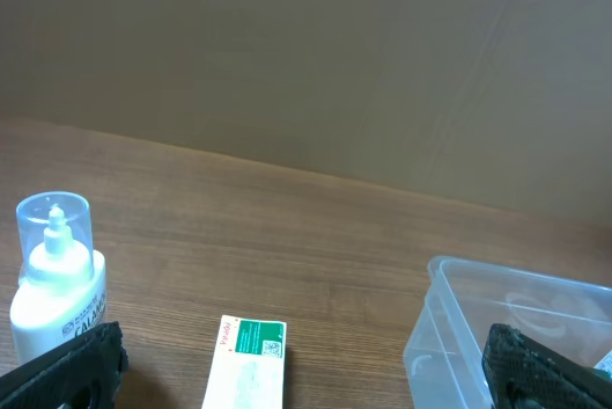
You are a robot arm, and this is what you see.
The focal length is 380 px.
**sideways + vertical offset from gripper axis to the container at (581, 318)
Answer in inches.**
right by 9.2, then down by 5.9

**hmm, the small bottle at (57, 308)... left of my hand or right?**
left

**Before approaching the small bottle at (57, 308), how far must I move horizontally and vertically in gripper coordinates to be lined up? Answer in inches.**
left by 4.8, then down by 2.1

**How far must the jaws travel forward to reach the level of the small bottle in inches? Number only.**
2.9

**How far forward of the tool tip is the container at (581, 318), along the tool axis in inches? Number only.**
6.9

